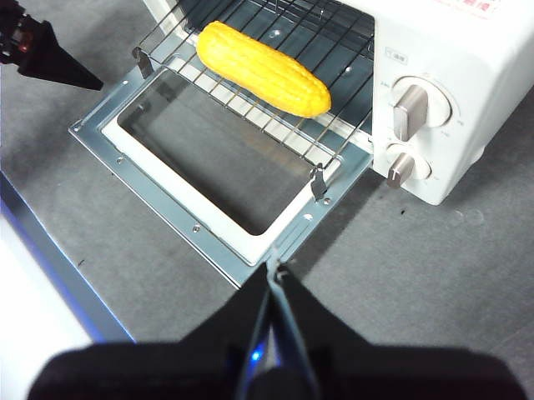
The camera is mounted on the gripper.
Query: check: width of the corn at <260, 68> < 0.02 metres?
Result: no
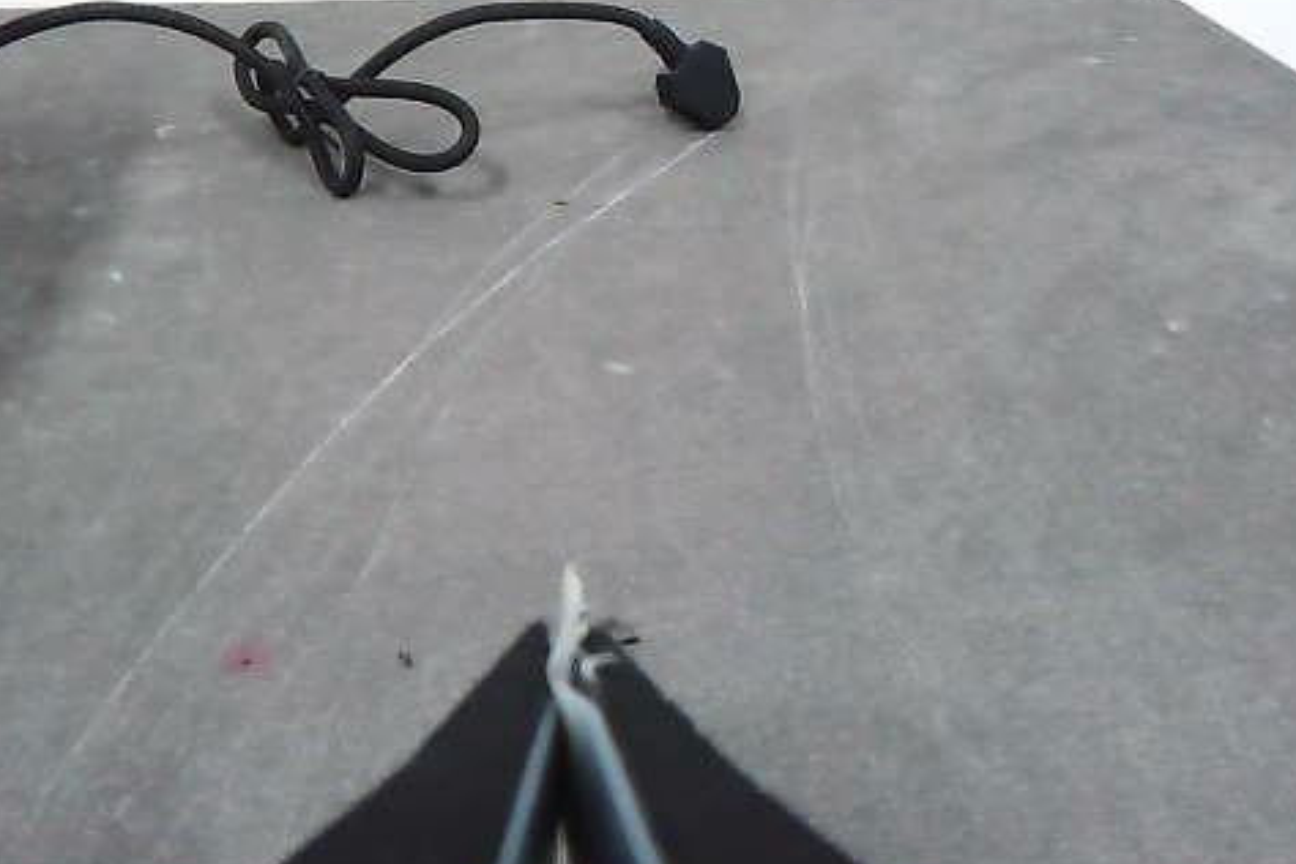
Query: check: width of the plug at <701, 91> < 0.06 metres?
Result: yes
